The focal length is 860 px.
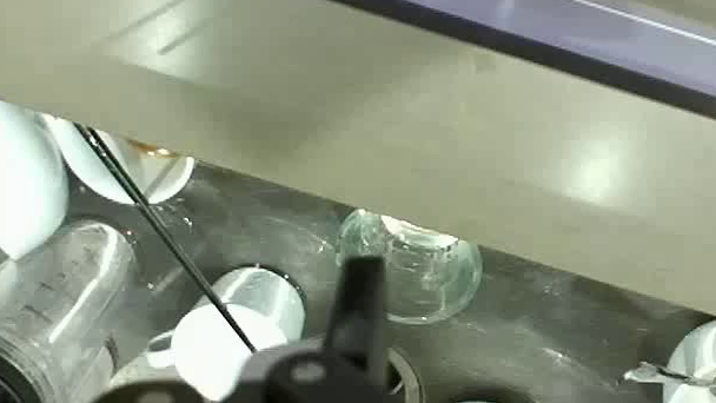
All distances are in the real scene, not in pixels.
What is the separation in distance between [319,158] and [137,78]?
91mm

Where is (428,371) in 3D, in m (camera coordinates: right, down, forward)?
(0.057, 0.136, 0.687)

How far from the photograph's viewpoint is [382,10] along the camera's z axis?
1.259 feet

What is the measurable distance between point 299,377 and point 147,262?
1.929ft

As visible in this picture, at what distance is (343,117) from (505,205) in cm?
8.7

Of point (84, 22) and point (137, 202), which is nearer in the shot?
point (84, 22)

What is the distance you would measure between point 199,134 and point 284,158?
41 millimetres

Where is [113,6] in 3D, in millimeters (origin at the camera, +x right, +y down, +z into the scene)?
(-108, -87, 403)

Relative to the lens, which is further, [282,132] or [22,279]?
[22,279]

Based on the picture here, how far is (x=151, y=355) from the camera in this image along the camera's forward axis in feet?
2.16

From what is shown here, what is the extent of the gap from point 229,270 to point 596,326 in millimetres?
284

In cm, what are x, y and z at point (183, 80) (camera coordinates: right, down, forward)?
(-7.9, -5.6, 41.1)

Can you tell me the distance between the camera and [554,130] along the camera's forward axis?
0.38m

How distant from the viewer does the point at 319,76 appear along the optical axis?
397 millimetres

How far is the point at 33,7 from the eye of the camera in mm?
411

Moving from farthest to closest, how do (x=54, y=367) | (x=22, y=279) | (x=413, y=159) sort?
1. (x=22, y=279)
2. (x=54, y=367)
3. (x=413, y=159)

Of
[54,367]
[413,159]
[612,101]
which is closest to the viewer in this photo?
[612,101]

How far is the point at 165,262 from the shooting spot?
27.03 inches

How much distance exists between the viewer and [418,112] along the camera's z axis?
395mm

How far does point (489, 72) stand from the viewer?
379mm

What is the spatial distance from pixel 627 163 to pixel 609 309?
0.27 m

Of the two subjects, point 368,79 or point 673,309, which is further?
point 673,309

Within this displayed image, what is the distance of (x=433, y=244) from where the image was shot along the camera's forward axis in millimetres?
520
